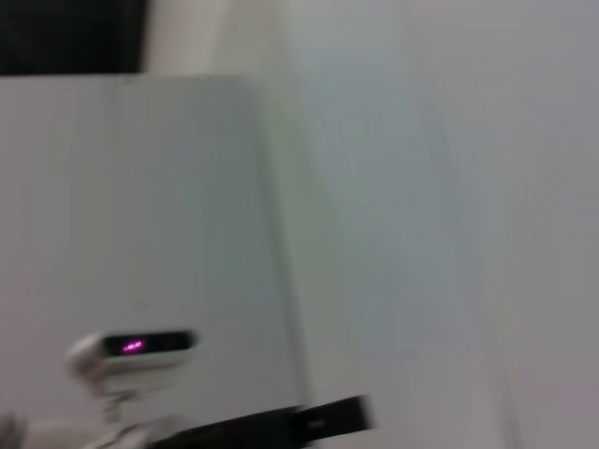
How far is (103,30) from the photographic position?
3223 millimetres

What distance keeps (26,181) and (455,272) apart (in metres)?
0.740

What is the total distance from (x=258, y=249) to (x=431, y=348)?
0.450m

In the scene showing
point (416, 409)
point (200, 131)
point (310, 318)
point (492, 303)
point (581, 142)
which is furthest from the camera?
point (200, 131)

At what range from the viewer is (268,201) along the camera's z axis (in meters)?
1.027

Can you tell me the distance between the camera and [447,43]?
0.572 metres

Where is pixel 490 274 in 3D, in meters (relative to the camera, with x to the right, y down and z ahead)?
(0.176, 0.046, 0.540)

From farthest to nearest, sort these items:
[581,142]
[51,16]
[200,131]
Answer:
[51,16]
[200,131]
[581,142]

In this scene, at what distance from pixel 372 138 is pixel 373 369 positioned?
0.982 ft

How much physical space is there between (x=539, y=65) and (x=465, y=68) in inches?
3.49

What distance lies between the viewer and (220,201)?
1.032 m

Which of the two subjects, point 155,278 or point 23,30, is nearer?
point 155,278

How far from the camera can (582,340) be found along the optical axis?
17.81 inches

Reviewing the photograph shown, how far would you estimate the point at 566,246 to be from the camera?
1.514 ft

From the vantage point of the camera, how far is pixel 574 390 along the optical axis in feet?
1.517

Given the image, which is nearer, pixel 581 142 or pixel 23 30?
pixel 581 142

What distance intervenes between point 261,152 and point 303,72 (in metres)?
0.218

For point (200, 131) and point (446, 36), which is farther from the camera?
point (200, 131)

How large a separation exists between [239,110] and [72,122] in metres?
0.304

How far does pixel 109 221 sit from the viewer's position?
96.8 cm

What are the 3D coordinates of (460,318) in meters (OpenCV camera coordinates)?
(0.159, 0.094, 0.583)

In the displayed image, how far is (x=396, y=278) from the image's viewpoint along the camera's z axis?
0.683 m

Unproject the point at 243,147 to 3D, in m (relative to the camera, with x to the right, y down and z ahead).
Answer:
(-0.118, -0.152, 1.080)
